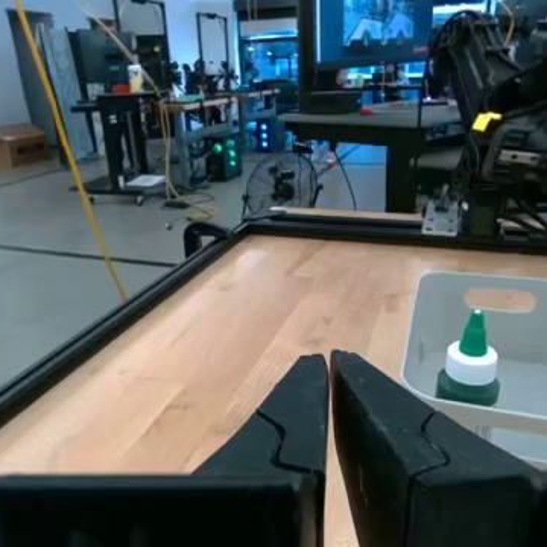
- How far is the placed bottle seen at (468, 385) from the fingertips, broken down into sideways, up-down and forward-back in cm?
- 9.7 centimeters to the right, 9.7 centimeters down, 14.6 centimeters forward.
